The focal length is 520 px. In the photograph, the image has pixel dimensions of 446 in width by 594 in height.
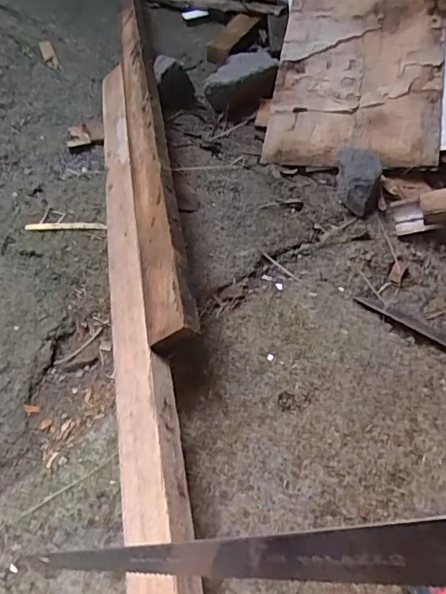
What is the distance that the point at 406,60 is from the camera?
1009 millimetres

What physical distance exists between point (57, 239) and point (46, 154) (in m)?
0.242

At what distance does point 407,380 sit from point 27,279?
611 mm

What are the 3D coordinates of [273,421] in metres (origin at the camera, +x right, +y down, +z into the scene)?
(0.066, 0.163, 0.689)

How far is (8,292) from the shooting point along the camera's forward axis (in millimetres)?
835

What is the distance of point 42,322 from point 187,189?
0.369 metres

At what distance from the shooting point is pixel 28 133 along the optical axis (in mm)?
1081

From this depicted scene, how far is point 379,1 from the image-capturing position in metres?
1.085

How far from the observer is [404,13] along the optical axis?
1.045m

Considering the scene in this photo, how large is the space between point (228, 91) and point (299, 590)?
0.903 m

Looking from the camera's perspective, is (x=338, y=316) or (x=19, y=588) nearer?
(x=19, y=588)

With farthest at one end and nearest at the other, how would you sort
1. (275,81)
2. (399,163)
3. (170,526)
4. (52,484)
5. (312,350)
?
1. (275,81)
2. (399,163)
3. (312,350)
4. (52,484)
5. (170,526)

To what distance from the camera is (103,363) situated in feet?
2.566

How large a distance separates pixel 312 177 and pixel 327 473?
1.860ft

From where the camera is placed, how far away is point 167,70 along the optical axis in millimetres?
1056

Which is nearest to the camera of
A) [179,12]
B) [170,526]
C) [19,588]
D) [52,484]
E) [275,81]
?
[170,526]

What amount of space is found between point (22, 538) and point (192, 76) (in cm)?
101.9

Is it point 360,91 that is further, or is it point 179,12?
point 179,12

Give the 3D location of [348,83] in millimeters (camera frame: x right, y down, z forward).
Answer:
(257, -437, 1032)

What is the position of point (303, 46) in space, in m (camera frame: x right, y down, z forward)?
(0.174, -0.544, 1.085)

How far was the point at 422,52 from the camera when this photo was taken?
1.000 meters

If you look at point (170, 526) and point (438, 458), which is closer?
point (170, 526)

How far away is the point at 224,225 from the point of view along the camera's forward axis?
0.923 meters
